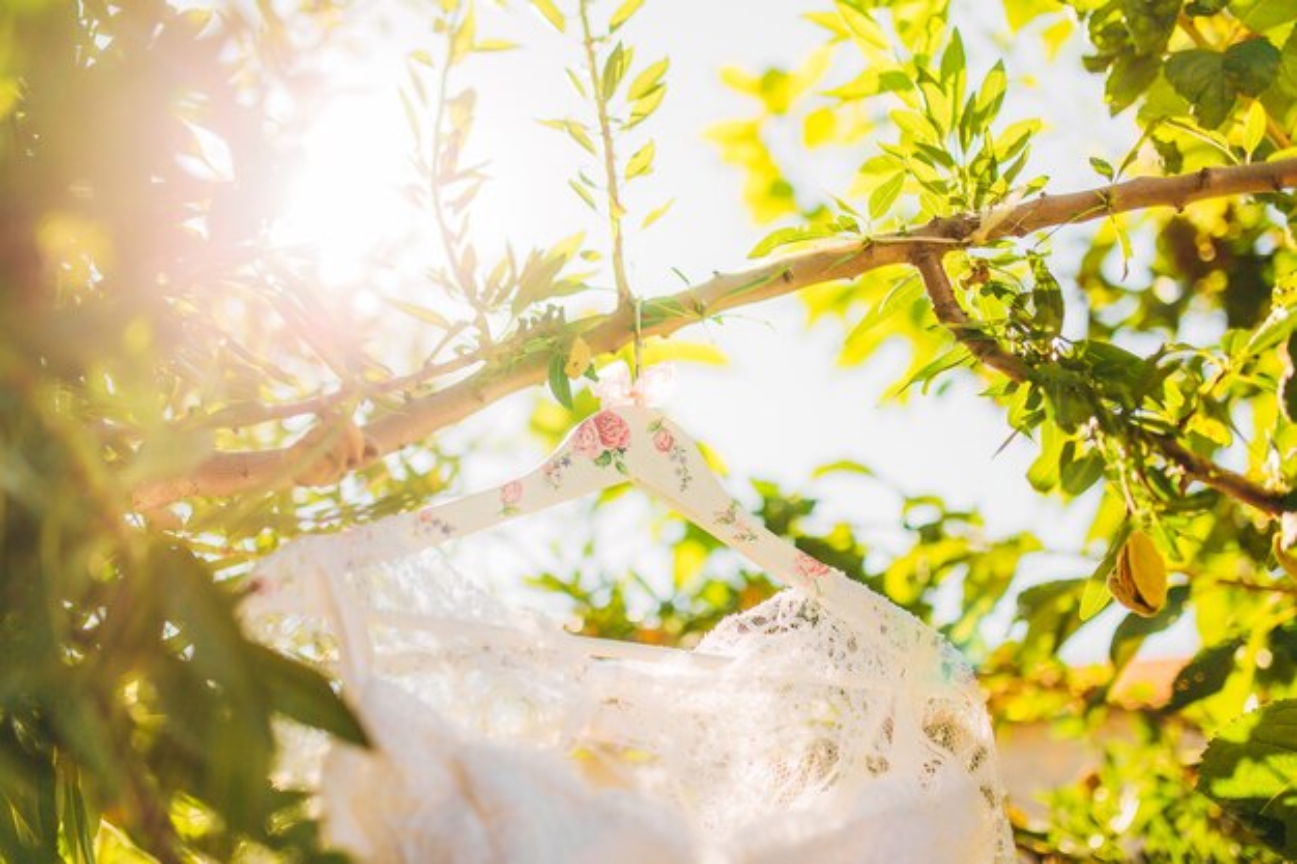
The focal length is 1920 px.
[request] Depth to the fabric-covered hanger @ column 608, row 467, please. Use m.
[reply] The fabric-covered hanger @ column 608, row 467 sits about 1.11m away.
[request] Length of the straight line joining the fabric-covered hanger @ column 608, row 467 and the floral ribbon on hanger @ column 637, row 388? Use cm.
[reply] Roughly 7cm in a straight line.
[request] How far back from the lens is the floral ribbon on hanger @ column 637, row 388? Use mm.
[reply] About 1162mm.
